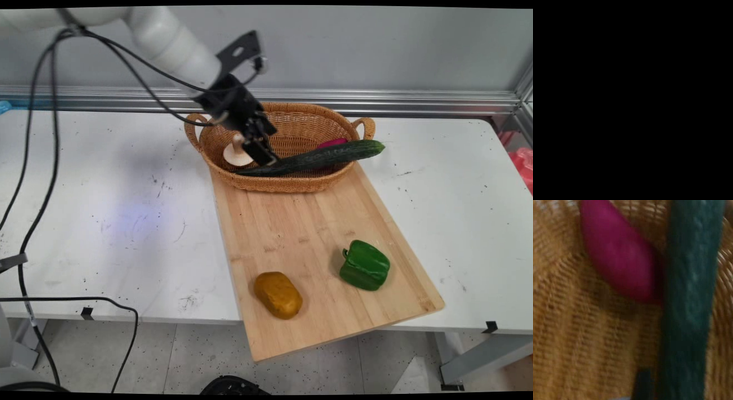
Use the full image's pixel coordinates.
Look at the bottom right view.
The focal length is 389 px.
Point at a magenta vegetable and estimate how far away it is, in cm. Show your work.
Pixel: (620, 252)
Endpoints: (597, 272), (639, 233)
Size in the image = √((639 − 597)² + (272 − 233)²) = 57 px
True size ≈ 4.7 cm
Depth = focal length × true size ÷ size in the image = 389 × 4.7 ÷ 57 = 32.1 cm
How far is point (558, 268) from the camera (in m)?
0.348
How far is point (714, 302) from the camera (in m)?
0.333
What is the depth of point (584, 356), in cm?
32.2
